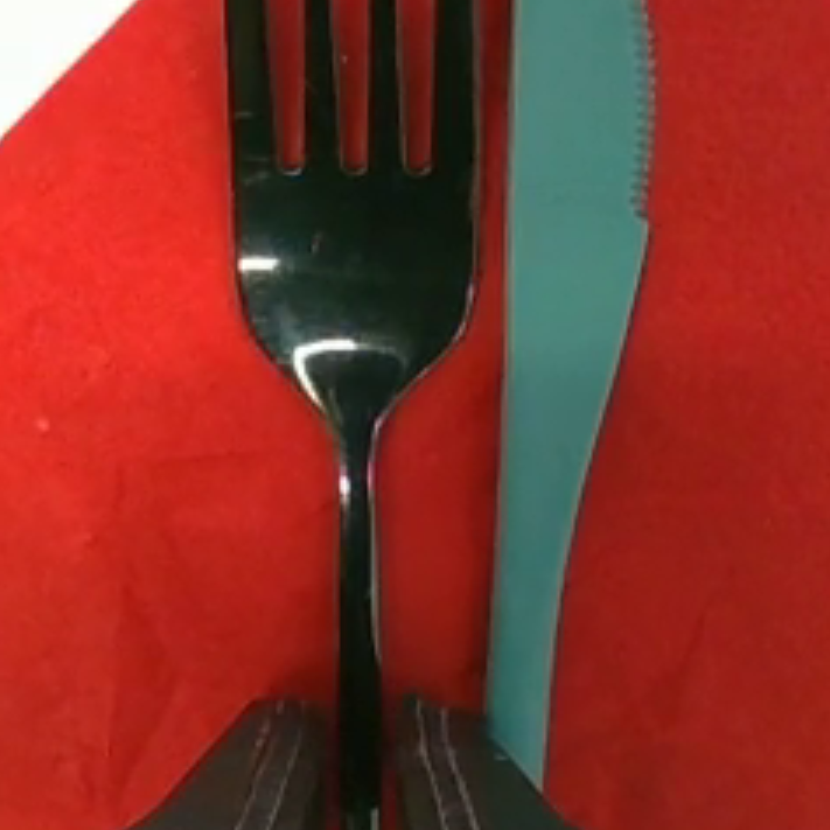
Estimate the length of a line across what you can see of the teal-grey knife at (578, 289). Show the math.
Real span ≈ 1.2 cm
Edge pixels: (510, 287), (636, 292)
Apparent span = sqrt((636 - 510)^2 + (292 - 287)^2) = 126 px
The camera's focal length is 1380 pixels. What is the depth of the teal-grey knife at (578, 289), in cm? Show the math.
Depth = focal length * real span / apparent span = 1380 * 1.2 / 126 = 13.1 cm
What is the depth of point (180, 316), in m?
0.14
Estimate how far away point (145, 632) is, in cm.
15.0
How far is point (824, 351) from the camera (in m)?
0.14
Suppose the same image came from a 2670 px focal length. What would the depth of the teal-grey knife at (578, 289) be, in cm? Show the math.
Depth = focal length * real span / apparent span = 2670 * 1.2 / 126 = 25.4 cm
